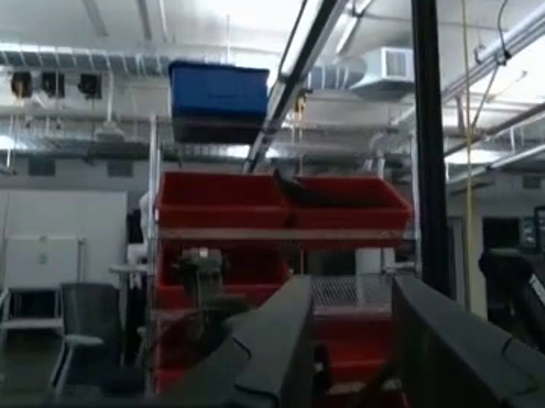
Operator: How far off is point (225, 207) from whoever took this picture, in m? Number only.
Robot: 2.12
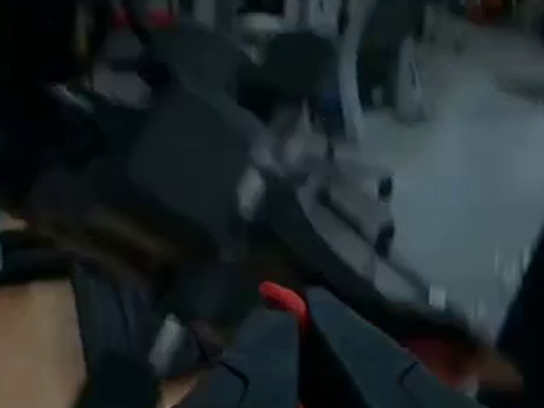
Operator: How far off is point (382, 173) from whoever took this picture, in m? Number only.
Robot: 2.50
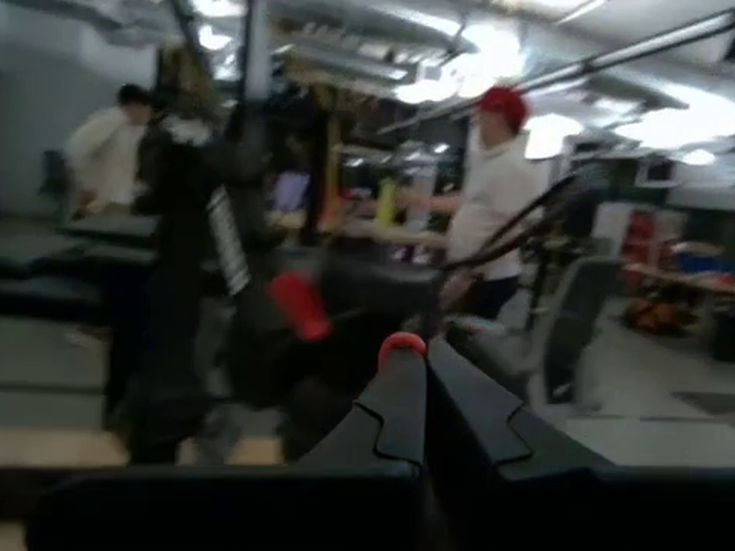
Operator: How far off is point (492, 45) from whoever took this picture, in m? Number only.
Robot: 4.18
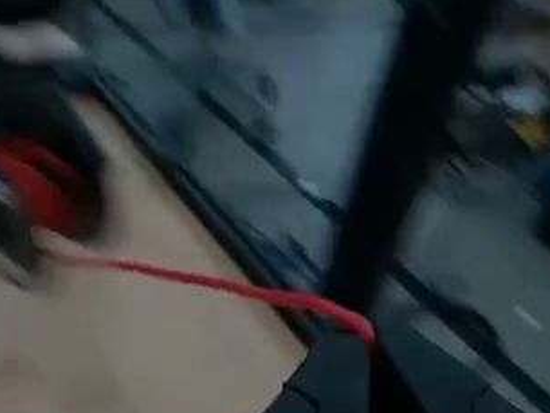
Operator: How far off is point (224, 368) from whoever took this picture, in m? Number only.
Robot: 0.40
